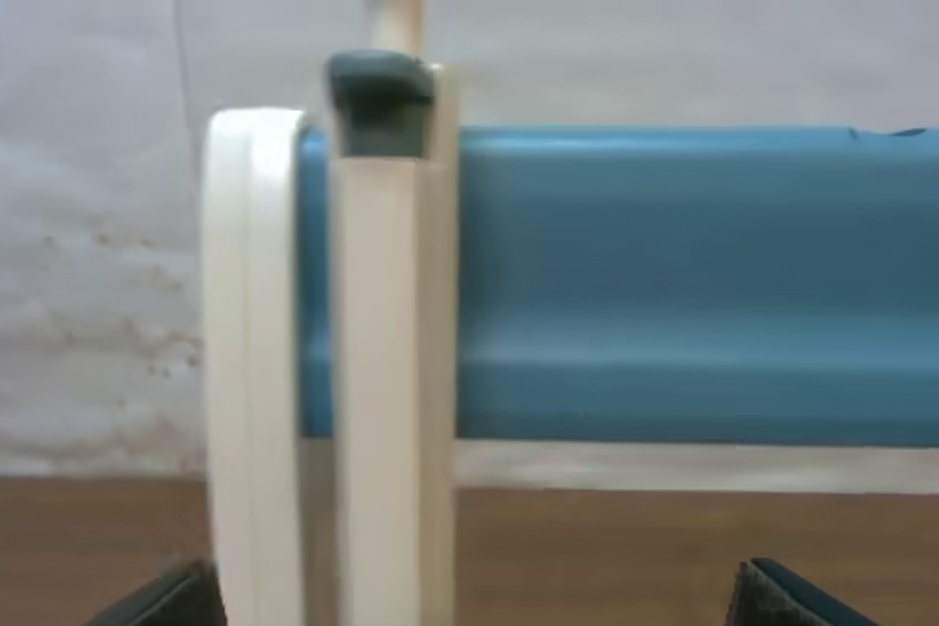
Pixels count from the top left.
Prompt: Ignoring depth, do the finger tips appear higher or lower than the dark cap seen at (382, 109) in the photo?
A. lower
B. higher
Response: A. lower

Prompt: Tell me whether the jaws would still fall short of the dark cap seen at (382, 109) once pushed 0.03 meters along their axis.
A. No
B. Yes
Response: B. Yes

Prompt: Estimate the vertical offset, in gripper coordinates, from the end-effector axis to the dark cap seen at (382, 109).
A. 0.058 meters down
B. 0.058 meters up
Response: B. 0.058 meters up

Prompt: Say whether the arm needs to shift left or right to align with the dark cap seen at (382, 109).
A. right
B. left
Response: B. left

